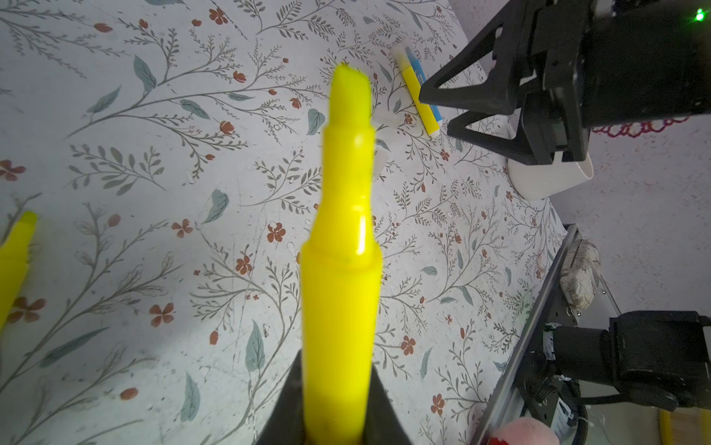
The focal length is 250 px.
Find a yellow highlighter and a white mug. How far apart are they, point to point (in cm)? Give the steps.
Yellow highlighter: at (341, 257), depth ≈ 4.7 cm
White mug: at (537, 181), depth ≈ 41.2 cm
Offset in the image plane ≈ 33.6 cm
Depth offset = 41.2 - 4.7 = 36.5 cm
Distance = √(offset in the image plane² + depth offset²) = √(33.6² + 36.5²) = 49.6 cm
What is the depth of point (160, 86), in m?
0.190
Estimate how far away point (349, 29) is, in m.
0.312
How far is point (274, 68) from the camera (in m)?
0.245
